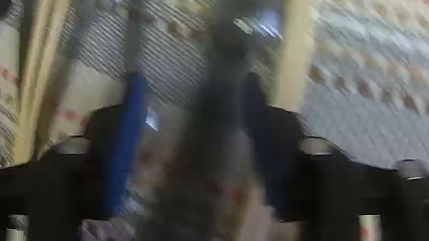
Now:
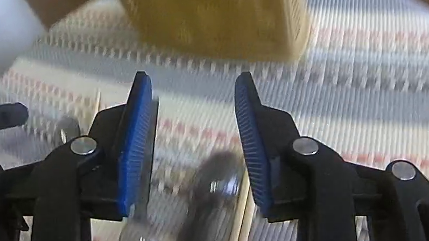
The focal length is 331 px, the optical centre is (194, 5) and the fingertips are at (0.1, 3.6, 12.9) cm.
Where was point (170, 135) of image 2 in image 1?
out of view
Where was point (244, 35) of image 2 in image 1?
out of view
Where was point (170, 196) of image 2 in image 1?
[175, 40]
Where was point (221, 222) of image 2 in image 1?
[253, 82]
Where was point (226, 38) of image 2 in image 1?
out of view
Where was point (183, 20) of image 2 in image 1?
out of view
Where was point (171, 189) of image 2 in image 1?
[177, 28]
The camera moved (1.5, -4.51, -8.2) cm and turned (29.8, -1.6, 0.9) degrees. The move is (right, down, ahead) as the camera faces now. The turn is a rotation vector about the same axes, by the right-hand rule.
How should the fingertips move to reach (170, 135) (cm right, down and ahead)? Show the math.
In image 1: out of view, so can't triangulate
Depth by eye: about 27.0 cm
Right of the camera: about -2.1 cm
Down from the camera: about 11.2 cm
From the fingertips = (right, down, depth) - fingertips = (-2.1, 11.2, 27.0) - (0.1, 3.6, 12.9) = (-2.2, 7.6, 14.1) cm
Is that point where the fingertips would close? no
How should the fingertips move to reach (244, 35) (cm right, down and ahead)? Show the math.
In image 1: out of view, so can't triangulate
Depth by eye: about 28.2 cm
Right of the camera = (x - centre x) * depth / focal length = (244 - 194) * 28.2 / 331 = 4.3 cm
Down from the camera = (y - centre y) * depth / focal length = (35 - 5) * 28.2 / 331 = 2.6 cm
From the fingertips = (right, down, depth) - fingertips = (4.3, 2.6, 28.2) - (0.1, 3.6, 12.9) = (4.2, -1.0, 15.3) cm
Is that point where the fingertips would close? no
